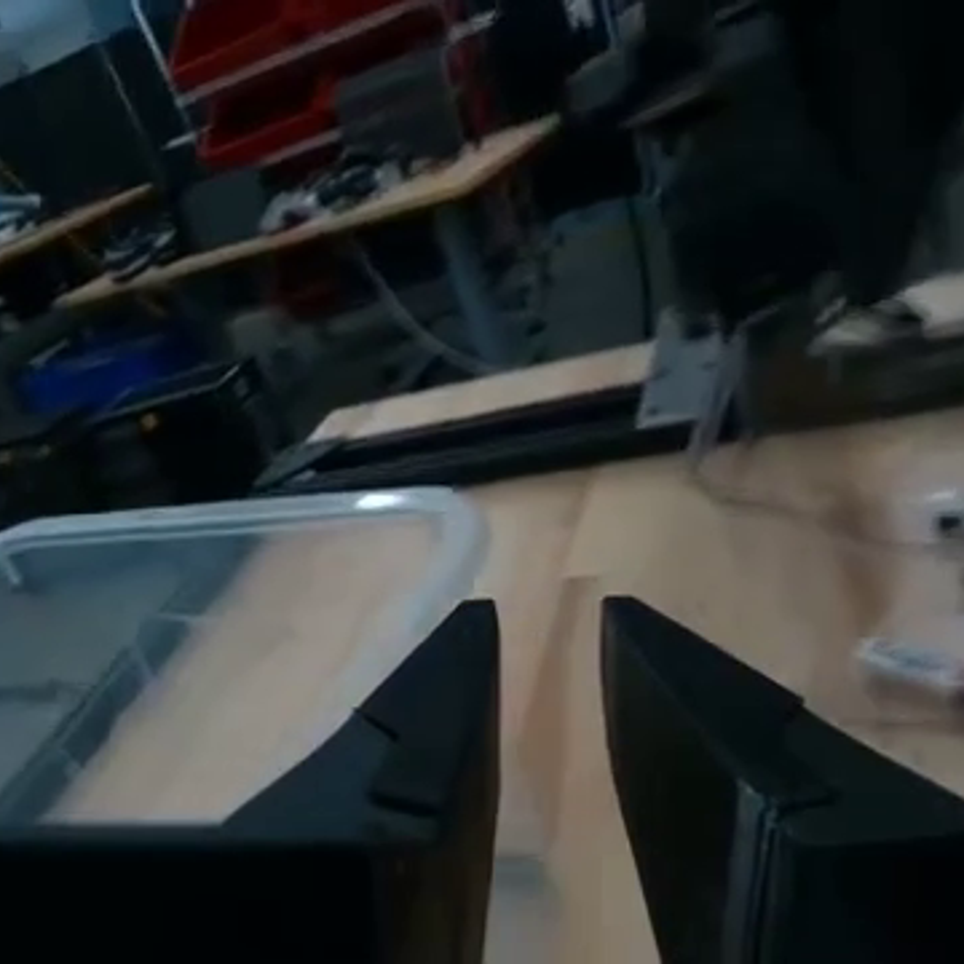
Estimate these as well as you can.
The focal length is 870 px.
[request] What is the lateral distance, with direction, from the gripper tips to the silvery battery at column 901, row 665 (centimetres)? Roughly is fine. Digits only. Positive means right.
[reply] +15
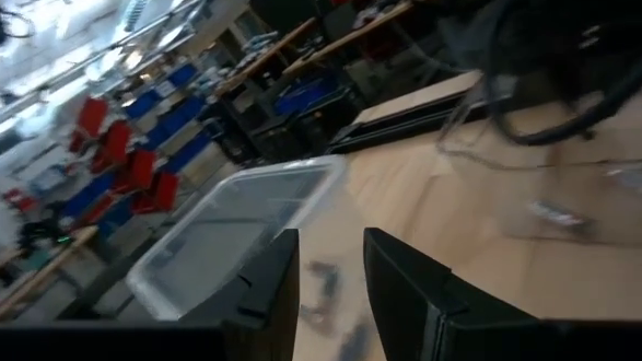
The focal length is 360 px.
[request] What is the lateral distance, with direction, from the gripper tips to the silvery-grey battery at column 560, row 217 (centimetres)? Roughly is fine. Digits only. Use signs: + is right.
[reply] +21
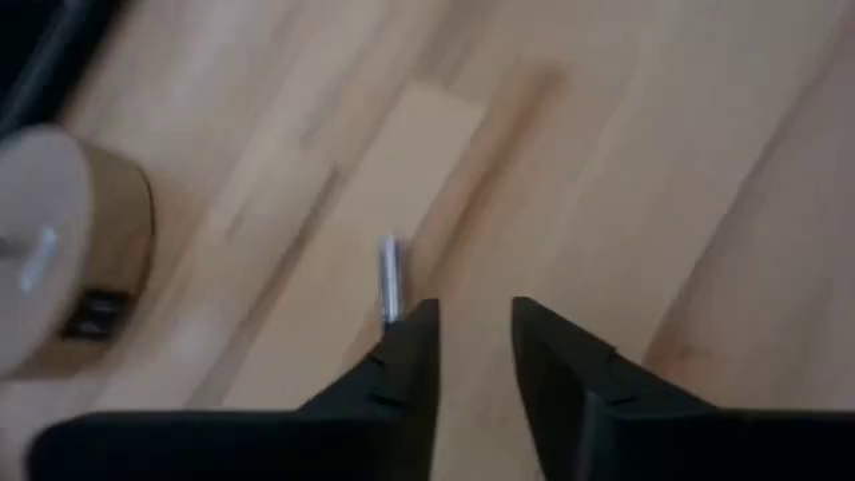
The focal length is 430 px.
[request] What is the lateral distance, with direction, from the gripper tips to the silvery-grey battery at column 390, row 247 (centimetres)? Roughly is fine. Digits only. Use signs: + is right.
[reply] -3
